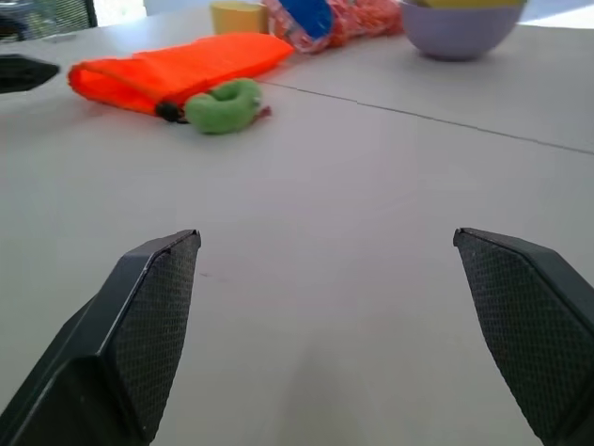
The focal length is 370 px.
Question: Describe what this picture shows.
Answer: Two dark gripper fingers reach over a mostly empty pale table, with a bright orange fabric item, a green curved soft object, a purple bowl and a few other items toward the back.

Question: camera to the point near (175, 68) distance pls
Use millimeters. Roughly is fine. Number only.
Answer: 338

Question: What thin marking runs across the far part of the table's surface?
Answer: a dark, straight line

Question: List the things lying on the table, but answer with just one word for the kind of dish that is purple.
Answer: bowl

